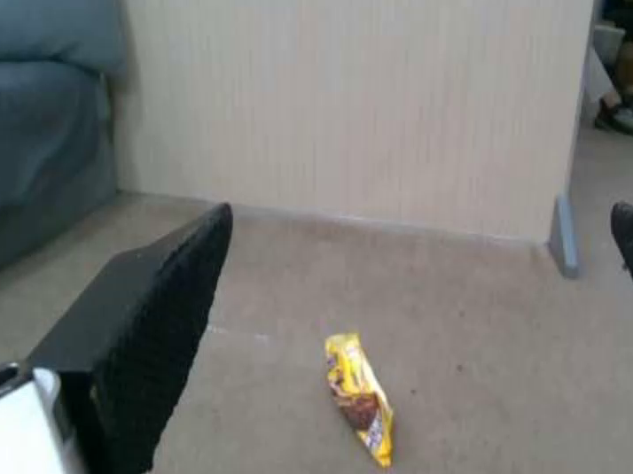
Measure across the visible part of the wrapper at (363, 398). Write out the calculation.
Physical size ≈ 6.9 cm
Edges: (339, 410), (383, 390)
Size in pixels = √((383 − 339)² + (410 − 390)²) = 48 px
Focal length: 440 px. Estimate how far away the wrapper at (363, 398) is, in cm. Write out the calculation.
Depth = focal length × physical size ÷ size in pixels = 440 × 6.9 ÷ 48 = 63.2 cm
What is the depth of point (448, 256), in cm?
107.9
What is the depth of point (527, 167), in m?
1.11
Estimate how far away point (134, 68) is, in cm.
115.6
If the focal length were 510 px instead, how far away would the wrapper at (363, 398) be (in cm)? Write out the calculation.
Depth = focal length × physical size ÷ size in pixels = 510 × 6.9 ÷ 48 = 73.3 cm
